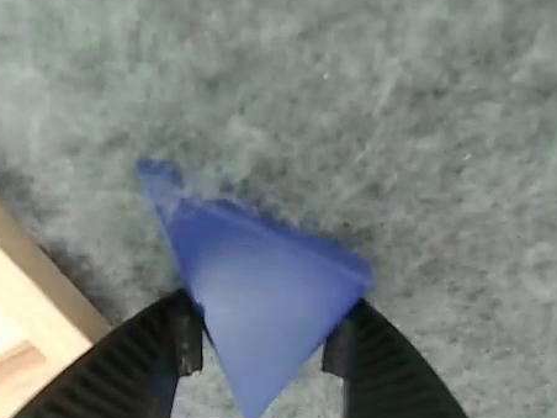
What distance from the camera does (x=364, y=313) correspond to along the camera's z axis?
0.117m

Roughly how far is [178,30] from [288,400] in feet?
0.301

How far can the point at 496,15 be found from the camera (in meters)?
0.095

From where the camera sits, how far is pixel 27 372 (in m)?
0.124

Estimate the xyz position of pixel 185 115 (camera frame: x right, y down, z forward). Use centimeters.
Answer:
(-1.7, -1.7, 10.1)

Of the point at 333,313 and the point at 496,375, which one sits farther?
the point at 496,375

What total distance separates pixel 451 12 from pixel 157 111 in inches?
2.06

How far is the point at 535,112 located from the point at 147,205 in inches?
2.90

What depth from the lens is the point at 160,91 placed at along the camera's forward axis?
0.099 m

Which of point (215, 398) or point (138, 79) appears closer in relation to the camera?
point (138, 79)

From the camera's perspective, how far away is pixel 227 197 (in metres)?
0.110

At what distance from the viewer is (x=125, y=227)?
0.371ft

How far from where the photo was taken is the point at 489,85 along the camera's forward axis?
0.101 meters

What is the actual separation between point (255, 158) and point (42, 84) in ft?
0.134

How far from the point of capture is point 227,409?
0.458ft

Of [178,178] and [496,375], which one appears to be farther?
[496,375]

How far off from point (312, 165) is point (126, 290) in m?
0.050

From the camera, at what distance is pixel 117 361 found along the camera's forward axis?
9.9 centimetres

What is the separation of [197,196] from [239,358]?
0.118 feet

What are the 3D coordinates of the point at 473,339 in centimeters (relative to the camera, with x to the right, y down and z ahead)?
(4.4, 3.0, 13.1)

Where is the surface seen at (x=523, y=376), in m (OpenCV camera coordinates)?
(0.057, 0.039, 0.137)
